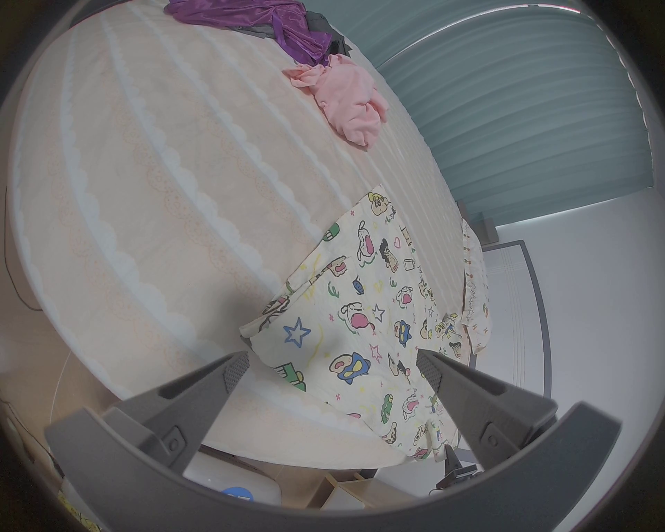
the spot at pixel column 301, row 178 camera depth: 19.9 centimeters
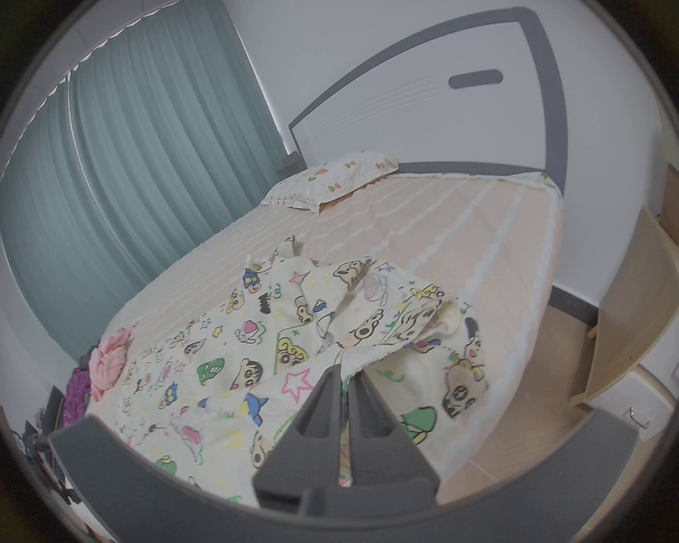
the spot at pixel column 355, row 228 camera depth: 37.7 centimeters
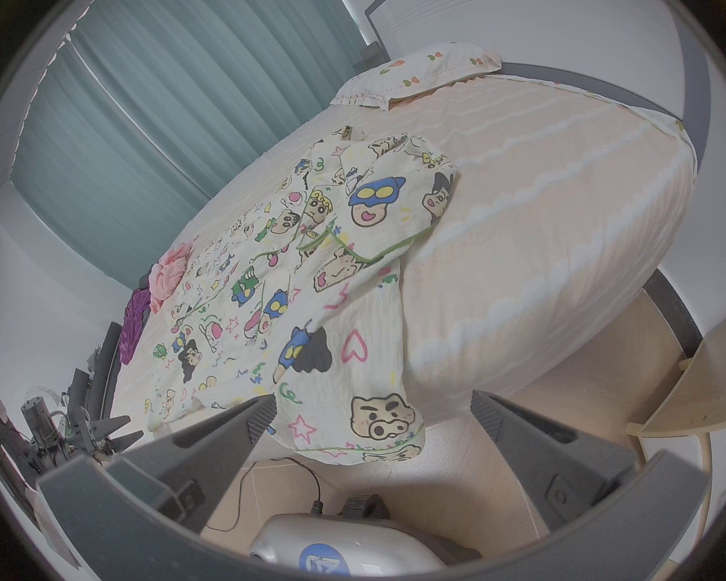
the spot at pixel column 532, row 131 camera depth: 18.4 centimeters
